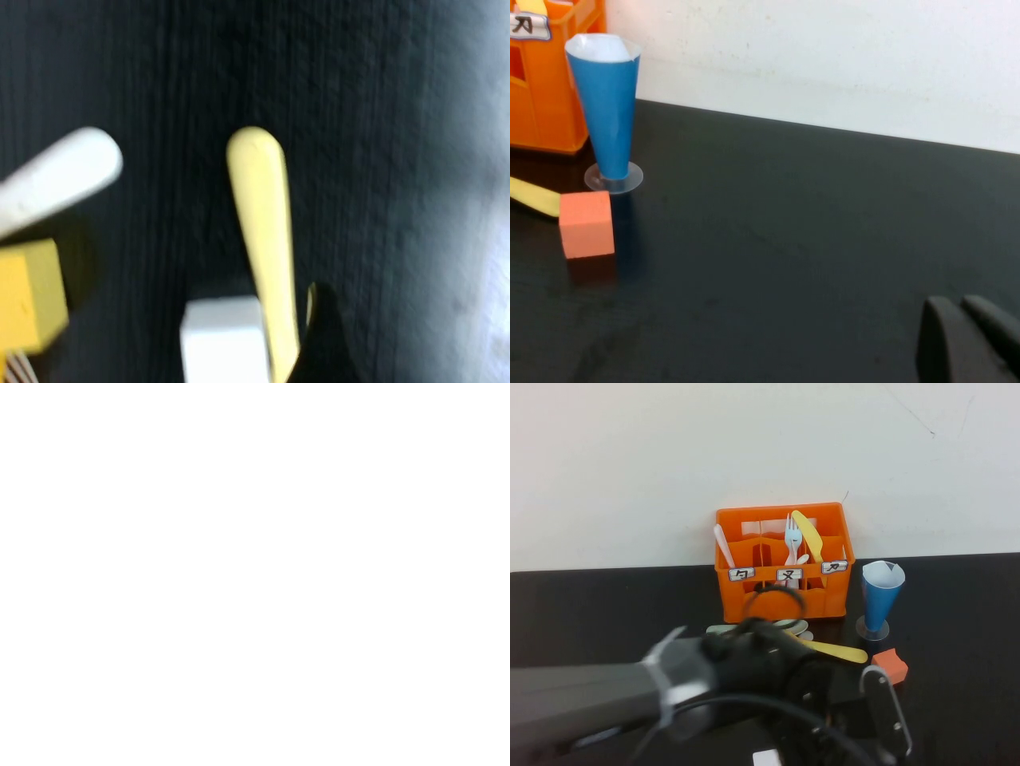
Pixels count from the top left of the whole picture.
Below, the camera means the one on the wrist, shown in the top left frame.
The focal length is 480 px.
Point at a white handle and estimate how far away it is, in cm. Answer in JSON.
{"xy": [68, 171], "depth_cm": 19.8}
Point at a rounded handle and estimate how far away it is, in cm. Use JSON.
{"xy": [256, 183], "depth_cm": 19.3}
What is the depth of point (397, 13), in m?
0.191
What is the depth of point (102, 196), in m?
0.201
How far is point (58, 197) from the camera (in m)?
0.200
